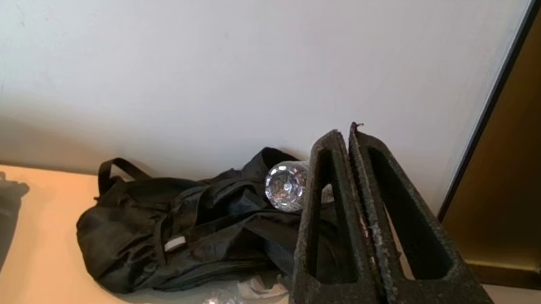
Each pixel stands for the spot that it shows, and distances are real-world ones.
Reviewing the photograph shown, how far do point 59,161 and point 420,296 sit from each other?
0.925 meters

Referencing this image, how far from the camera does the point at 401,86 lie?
652mm

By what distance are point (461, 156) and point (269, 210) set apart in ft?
1.126

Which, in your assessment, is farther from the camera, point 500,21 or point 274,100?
point 274,100

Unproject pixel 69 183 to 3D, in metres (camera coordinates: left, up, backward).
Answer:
(0.382, -0.062, -0.858)

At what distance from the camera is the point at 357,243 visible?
8.9 centimetres

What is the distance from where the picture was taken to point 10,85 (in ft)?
2.497

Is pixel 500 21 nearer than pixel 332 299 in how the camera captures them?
No

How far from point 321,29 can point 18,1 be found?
42.9 centimetres

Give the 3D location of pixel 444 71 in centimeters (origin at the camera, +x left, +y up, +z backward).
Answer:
(-24.8, 11.4, -62.5)

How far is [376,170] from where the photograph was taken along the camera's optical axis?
0.375 ft

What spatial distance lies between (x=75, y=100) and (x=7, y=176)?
0.255 metres

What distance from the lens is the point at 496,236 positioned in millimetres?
924

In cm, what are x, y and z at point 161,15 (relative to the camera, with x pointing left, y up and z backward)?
(15.1, 18.9, -62.6)

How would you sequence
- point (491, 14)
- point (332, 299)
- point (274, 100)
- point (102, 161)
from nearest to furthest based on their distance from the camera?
point (332, 299) < point (491, 14) < point (274, 100) < point (102, 161)

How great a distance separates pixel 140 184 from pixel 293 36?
1.230 ft

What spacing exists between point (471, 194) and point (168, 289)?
1.861 ft

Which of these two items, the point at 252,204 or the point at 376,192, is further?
the point at 252,204

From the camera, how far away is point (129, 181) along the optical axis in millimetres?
841

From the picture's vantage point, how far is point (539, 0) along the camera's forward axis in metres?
0.525

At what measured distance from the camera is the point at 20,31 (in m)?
0.680

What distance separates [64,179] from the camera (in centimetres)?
86.7

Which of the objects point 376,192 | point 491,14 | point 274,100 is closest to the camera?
point 376,192
